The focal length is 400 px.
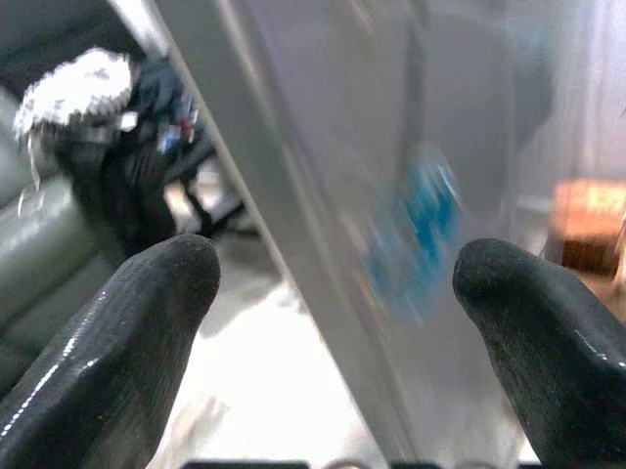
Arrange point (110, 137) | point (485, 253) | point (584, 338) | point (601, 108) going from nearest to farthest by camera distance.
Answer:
point (584, 338), point (485, 253), point (601, 108), point (110, 137)

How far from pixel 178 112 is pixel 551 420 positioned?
4.003 ft

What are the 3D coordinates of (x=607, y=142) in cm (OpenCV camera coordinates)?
(63.0, -19.1, 84.3)

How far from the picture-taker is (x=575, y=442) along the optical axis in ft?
0.203

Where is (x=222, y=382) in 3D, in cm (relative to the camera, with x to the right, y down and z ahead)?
(-23.7, 39.3, 103.0)

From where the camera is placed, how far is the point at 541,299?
0.071m

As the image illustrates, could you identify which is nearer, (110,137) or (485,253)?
(485,253)

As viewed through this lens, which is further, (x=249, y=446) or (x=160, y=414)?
(x=249, y=446)

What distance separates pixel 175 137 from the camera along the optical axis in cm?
107.4

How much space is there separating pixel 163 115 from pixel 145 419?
1179mm

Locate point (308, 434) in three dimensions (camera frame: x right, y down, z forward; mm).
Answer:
(-11, 445, 865)

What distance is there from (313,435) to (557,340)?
904 mm

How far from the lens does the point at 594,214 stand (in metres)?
0.831

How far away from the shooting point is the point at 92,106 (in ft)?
3.460

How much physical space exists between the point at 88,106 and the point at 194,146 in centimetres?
28.7

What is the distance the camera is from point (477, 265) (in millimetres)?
92

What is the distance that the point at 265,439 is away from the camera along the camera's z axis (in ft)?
2.906

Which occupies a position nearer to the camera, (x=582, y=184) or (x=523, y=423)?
(x=523, y=423)

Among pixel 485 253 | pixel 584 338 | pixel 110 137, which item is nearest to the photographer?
pixel 584 338

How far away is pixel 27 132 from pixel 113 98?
9.18 inches

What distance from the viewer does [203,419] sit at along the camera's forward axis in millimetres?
971

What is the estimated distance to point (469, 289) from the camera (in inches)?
3.74

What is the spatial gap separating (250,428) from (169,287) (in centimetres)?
95.9
